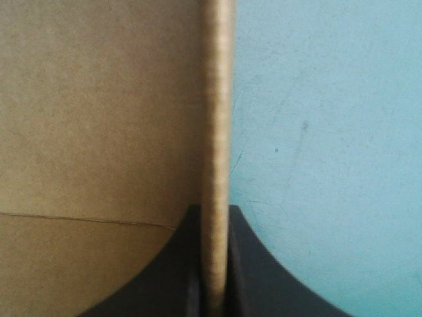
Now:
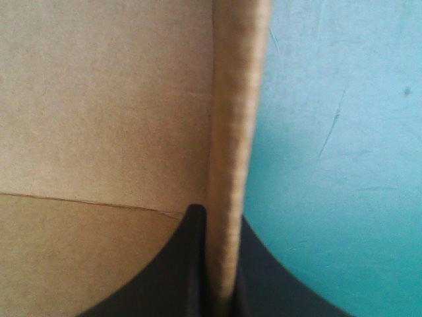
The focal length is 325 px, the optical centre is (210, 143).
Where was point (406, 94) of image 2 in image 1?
[276, 151]
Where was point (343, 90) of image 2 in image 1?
[244, 144]
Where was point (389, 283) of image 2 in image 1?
hidden
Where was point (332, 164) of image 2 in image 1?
[235, 184]
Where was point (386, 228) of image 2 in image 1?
[261, 227]
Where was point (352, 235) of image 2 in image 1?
hidden
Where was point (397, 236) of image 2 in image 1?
[267, 233]
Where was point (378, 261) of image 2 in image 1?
hidden
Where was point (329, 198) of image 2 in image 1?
[231, 204]
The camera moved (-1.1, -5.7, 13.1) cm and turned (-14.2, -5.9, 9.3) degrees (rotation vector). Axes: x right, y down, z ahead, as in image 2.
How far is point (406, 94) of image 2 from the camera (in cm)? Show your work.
In image 1: (276, 151)
Lens distortion: small
Corrected for the turn = (276, 151) rotated by (14.2, 5.9, -9.3) degrees = (308, 54)
Disparity in x = 308 − 406 = -98 px
Pixels from centre = 308 − 210 = 98 px
Depth = (focal length × move right − pixels from centre × move ahead) ÷ disparity = (325 × (-1.1) − 98 × 13.1) ÷ (-98) = (-357.5 − 1283.8) ÷ (-98) = -1641.3 ÷ (-98) = 16.7 cm
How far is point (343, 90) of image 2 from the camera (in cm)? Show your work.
In image 1: (244, 144)
Lens distortion: small
Corrected for the turn = (244, 144) rotated by (14.2, 5.9, -9.3) degrees = (273, 53)
Disparity in x = 273 − 343 = -70 px
Pixels from centre = 273 − 210 = 63 px
Depth = (focal length × move right − pixels from centre × move ahead) ÷ disparity = (325 × (-1.1) − 63 × 13.1) ÷ (-70) = (-357.5 − 825.3) ÷ (-70) = -1182.8 ÷ (-70) = 16.9 cm
